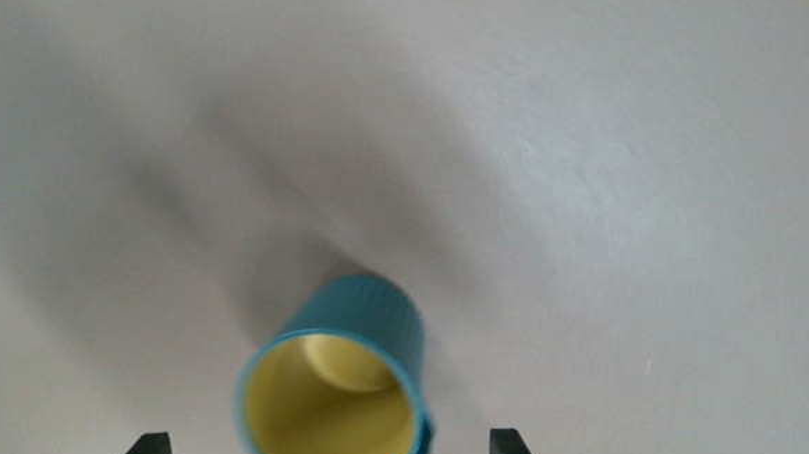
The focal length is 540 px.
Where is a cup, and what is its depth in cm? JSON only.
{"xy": [333, 421], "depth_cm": 28.0}
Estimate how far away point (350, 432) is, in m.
0.27
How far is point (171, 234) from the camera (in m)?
0.32
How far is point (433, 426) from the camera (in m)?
0.32
